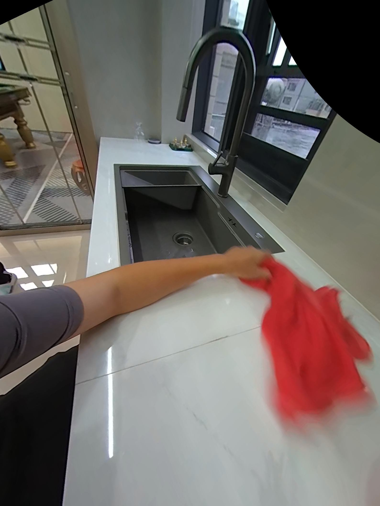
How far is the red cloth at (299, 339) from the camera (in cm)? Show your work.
Edges: (271, 256), (314, 415)
Actual span ~ 29.7 cm
Span in pixels = sqrt((314 - 271)**2 + (415 - 256)**2) = 165 px
Focal length ~ 180 px
Depth = focal length * actual span / span in pixels = 180 * 29.7 / 165 = 32.4 cm
